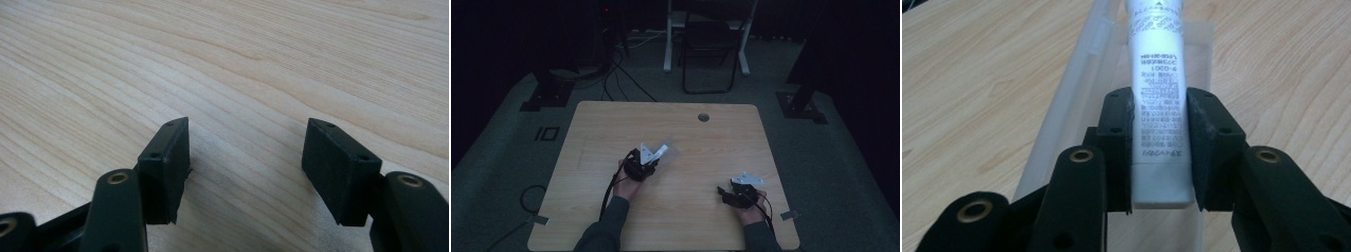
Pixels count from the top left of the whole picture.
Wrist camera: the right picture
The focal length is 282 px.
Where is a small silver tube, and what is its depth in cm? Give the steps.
Location: (1155, 86)
Endpoints: (1134, 94), (1186, 93)
Apparent size = √((1186 − 1134)² + (94 − 93)²) = 52 px
Physical size ≈ 1.8 cm
Distance = focal length × physical size / apparent size = 282 × 1.8 / 52 = 9.8 cm
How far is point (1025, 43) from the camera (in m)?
0.243
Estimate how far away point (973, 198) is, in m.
0.061
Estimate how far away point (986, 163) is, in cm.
18.2
